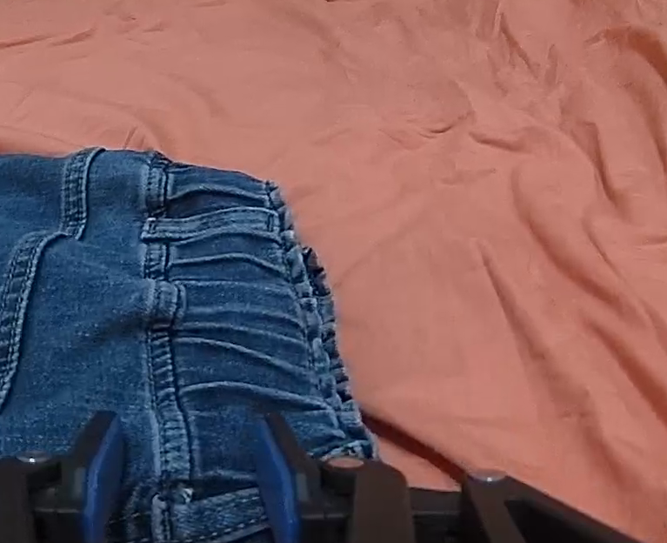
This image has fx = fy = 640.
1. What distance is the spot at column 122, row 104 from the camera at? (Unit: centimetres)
45.5 cm
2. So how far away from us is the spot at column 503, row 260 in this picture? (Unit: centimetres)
30.1 cm
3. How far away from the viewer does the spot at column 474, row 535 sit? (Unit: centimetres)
8.0 cm
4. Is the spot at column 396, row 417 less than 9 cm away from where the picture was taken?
no
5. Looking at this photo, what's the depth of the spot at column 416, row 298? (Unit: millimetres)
280 mm
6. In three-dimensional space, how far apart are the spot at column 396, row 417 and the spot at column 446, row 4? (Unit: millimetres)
626 mm
